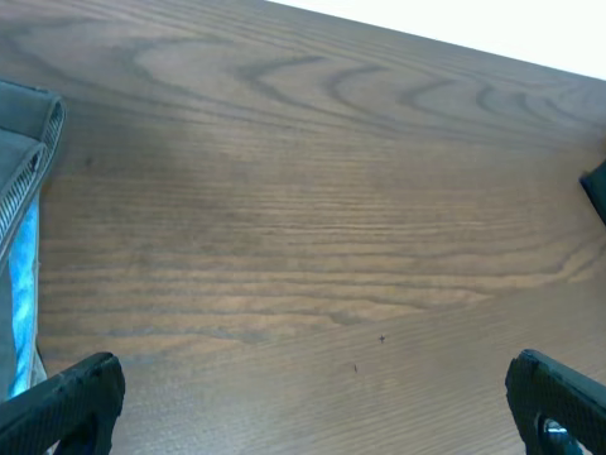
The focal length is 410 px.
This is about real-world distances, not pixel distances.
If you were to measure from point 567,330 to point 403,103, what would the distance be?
1.100 feet

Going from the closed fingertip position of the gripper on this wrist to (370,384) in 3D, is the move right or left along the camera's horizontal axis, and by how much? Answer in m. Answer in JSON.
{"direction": "right", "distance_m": 0.056}

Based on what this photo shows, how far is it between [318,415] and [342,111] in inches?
11.69

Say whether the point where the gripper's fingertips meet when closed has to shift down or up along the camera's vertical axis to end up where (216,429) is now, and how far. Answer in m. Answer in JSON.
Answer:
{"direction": "down", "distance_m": 0.109}

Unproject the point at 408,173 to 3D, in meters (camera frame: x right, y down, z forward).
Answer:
(0.117, -0.059, 0.449)

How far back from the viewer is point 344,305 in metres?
0.36

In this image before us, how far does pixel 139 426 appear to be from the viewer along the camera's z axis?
10.75 inches

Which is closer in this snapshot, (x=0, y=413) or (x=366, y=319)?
(x=0, y=413)

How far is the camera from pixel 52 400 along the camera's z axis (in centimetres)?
7.2

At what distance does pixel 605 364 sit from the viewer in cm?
48.5

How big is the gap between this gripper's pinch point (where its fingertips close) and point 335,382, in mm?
262

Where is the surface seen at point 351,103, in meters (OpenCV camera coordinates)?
(0.053, -0.136, 0.447)

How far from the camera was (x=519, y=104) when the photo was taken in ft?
1.93

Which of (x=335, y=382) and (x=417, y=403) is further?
(x=417, y=403)

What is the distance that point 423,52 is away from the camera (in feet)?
1.74

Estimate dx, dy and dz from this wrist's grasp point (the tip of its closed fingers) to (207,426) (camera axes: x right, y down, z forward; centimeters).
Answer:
(-7.0, 10.6, 19.4)

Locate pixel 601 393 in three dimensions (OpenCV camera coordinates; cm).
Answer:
(5.2, 2.9, 6.8)

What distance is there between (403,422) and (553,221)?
1.162 feet

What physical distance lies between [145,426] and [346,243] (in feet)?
0.72

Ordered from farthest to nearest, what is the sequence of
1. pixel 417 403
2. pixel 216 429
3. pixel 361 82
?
pixel 361 82, pixel 417 403, pixel 216 429

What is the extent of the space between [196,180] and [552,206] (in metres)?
0.47

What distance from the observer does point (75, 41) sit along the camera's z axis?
1.116ft

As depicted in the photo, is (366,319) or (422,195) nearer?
(366,319)

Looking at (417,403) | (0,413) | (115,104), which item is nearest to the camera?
(0,413)

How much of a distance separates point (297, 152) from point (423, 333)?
212 mm

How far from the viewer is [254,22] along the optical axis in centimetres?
42.7

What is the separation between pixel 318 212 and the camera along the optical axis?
0.39 meters
